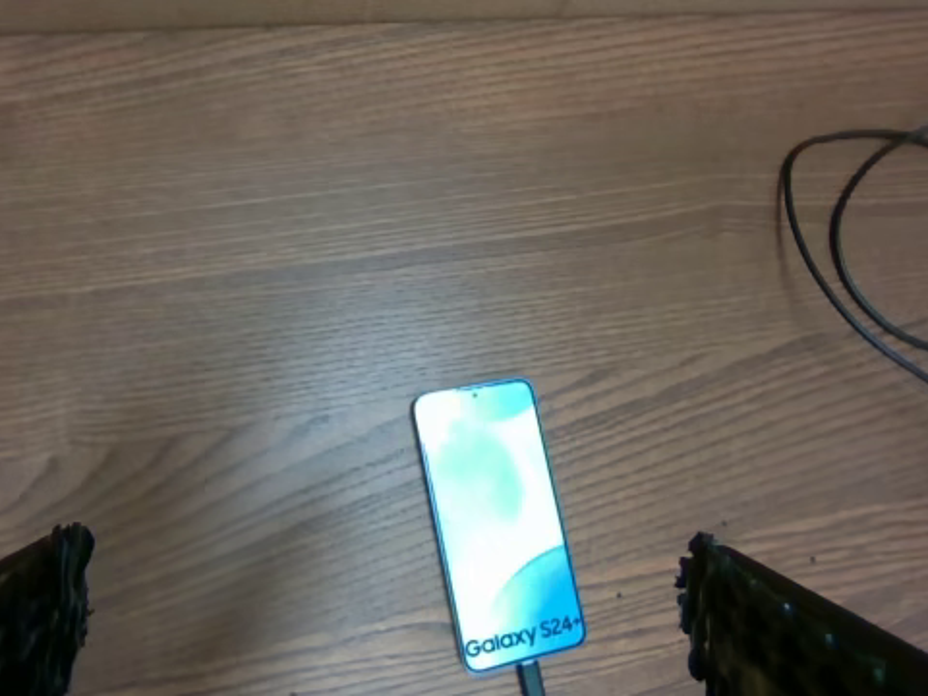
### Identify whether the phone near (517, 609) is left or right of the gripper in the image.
right

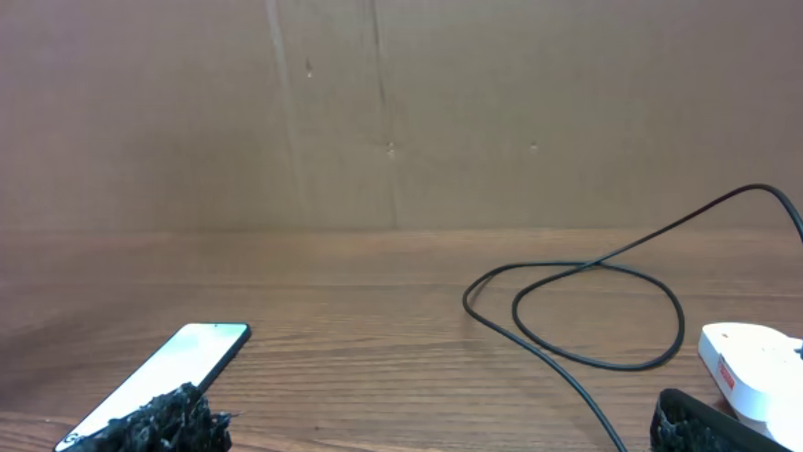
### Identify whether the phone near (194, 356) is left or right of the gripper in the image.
left

